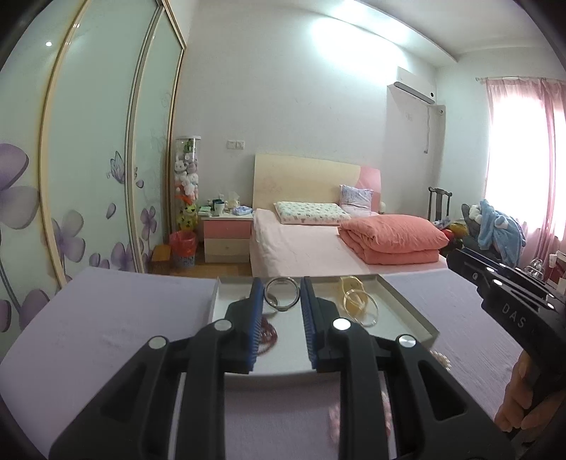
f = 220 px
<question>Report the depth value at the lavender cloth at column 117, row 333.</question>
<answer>about 0.22 m</answer>
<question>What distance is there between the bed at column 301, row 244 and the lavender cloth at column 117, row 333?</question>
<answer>about 1.28 m</answer>
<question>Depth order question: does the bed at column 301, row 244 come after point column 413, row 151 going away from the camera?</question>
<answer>nope</answer>
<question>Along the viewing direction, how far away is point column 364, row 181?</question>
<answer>about 2.32 m</answer>
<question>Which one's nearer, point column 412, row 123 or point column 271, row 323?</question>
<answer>point column 271, row 323</answer>
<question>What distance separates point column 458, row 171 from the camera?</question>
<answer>about 2.13 m</answer>
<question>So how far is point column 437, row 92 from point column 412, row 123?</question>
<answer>about 0.94 m</answer>
